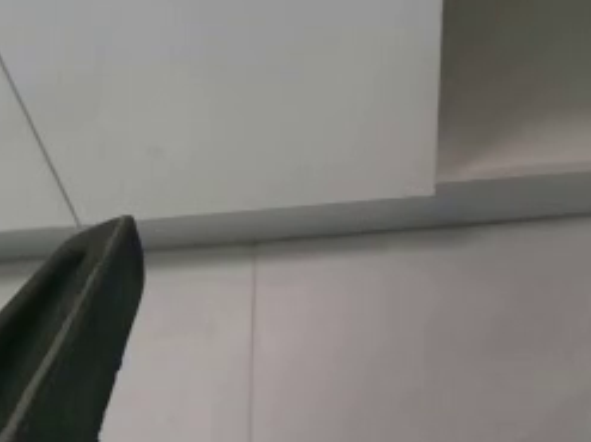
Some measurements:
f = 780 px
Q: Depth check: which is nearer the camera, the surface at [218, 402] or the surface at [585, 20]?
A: It's the surface at [218, 402].
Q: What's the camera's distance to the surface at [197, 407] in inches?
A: 32.8 inches, roughly.
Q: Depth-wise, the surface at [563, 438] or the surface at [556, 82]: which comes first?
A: The surface at [563, 438] is closest.
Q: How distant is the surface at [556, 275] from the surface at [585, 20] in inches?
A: That's roughly 13.8 inches.
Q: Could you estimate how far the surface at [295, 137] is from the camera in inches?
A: It's 31.4 inches away.
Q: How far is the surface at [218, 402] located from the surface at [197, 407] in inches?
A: About 0.9 inches, straight-line.
